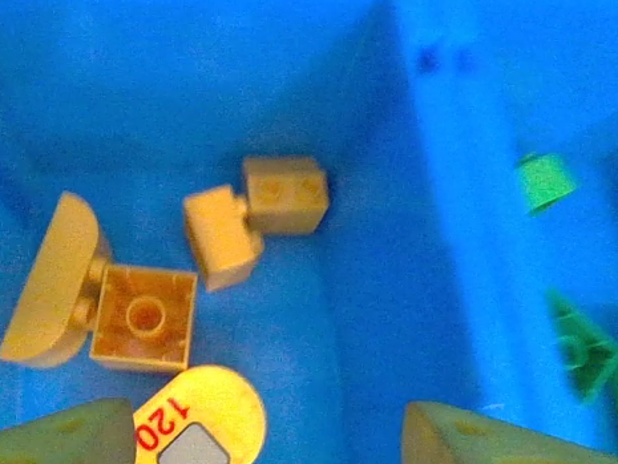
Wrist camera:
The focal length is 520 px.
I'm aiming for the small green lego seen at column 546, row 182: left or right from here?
Right
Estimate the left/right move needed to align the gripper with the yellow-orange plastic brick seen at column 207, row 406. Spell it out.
Two centimetres left
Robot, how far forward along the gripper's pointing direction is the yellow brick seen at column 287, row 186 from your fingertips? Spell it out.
Thirteen centimetres
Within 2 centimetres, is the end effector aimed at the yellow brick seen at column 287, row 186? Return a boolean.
True
